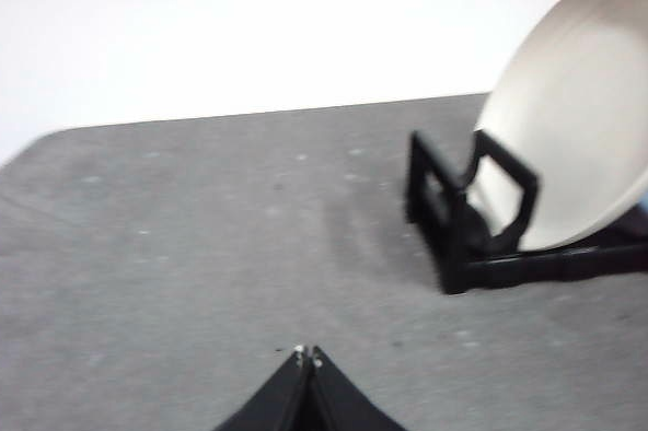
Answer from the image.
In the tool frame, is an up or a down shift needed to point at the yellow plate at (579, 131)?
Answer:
up
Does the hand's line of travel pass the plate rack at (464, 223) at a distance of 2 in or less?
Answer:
No.
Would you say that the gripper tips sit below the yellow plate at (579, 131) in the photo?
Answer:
Yes.
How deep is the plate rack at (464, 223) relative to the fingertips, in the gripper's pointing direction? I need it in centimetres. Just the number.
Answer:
19.3
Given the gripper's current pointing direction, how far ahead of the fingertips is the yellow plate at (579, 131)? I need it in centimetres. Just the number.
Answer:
26.0
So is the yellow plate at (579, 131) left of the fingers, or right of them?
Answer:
right
